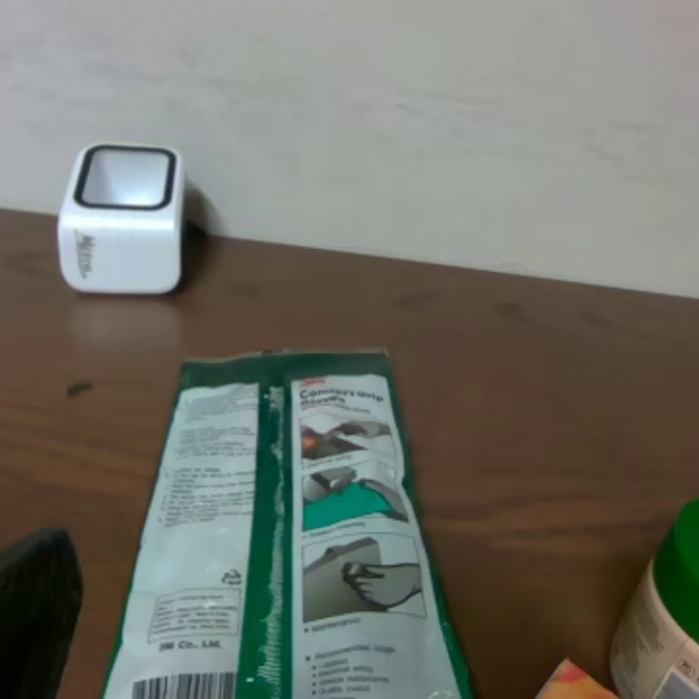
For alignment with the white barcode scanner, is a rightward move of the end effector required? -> no
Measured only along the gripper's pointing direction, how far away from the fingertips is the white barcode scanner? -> About 39.3cm, forward only.
